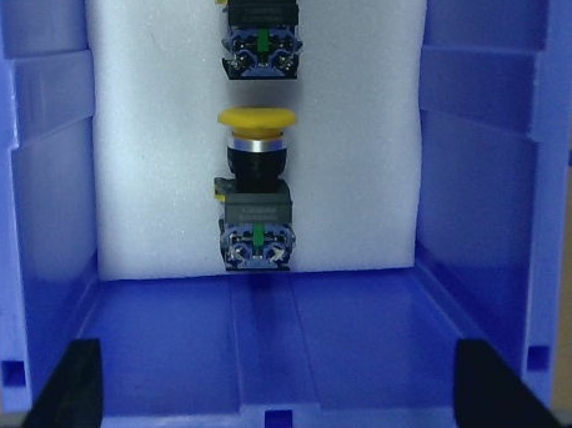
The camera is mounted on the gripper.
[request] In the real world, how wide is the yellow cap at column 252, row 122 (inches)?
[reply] Just about 0.6 inches.
